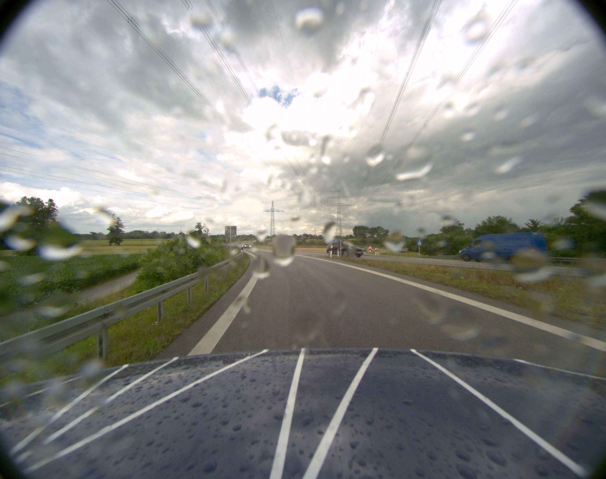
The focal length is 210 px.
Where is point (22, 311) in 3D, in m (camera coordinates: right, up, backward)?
(-21.93, -5.45, -16.59)

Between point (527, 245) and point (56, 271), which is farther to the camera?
point (56, 271)

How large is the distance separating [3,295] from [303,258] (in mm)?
22661

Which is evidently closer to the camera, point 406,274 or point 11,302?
point 406,274

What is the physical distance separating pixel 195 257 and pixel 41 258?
60476 mm

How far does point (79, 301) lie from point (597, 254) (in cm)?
4510

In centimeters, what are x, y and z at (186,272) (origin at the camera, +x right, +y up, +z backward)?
(-584, -154, -1057)

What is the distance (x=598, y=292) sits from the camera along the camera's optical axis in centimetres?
652

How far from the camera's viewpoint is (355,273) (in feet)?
32.1

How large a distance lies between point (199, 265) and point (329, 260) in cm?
866

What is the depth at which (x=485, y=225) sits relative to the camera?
7459 cm

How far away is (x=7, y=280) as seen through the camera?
21.4m

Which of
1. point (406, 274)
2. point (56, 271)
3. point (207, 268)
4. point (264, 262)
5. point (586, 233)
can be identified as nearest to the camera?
point (406, 274)

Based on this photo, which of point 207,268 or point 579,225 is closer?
point 207,268

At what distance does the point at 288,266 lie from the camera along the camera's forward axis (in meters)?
13.7

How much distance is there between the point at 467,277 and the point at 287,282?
26.7ft

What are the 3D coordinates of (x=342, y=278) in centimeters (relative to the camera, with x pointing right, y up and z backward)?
(153, -149, -854)

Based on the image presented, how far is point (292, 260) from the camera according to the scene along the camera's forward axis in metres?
17.4

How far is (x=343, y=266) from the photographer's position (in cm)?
1216

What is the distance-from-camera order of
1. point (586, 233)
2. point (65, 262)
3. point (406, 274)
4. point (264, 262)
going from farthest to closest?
point (65, 262), point (586, 233), point (264, 262), point (406, 274)

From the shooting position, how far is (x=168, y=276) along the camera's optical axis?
8.94 meters

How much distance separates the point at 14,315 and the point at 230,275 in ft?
63.2

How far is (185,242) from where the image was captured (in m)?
12.2
